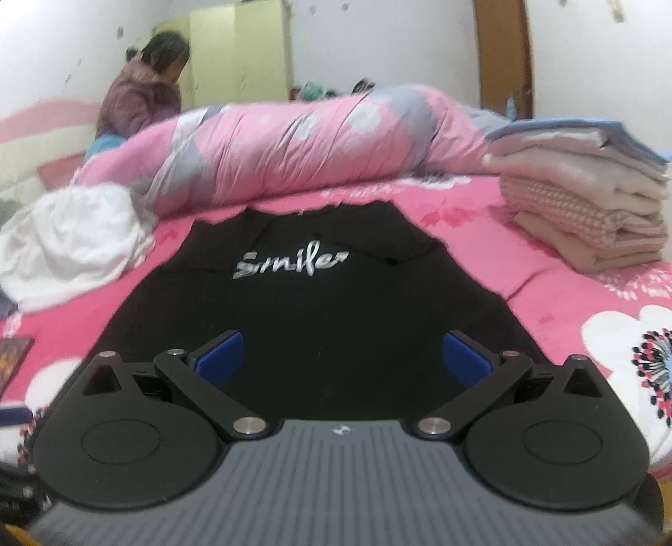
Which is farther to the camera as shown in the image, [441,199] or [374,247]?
[441,199]

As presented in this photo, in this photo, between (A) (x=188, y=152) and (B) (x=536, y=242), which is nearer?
(B) (x=536, y=242)

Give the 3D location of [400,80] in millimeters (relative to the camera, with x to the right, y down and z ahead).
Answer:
(486, -1511, 2279)

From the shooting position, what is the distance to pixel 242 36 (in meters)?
1.751

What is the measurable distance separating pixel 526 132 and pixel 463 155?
475 millimetres

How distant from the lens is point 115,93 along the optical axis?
73.8 centimetres

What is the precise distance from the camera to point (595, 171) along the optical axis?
281mm

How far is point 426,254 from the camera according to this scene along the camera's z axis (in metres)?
0.423

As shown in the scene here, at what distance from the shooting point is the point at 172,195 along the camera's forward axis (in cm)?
65.6

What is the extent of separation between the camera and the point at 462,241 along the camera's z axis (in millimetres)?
474

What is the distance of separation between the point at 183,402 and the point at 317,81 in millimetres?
2686

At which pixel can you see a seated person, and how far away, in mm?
(143, 92), 787 mm

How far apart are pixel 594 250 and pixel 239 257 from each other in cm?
52.3

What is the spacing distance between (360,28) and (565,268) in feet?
8.510

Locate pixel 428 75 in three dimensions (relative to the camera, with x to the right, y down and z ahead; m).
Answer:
(0.734, -1.570, 2.249)

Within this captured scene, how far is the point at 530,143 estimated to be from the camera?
1.275 ft

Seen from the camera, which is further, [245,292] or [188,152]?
[188,152]

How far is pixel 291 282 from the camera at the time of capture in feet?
1.243
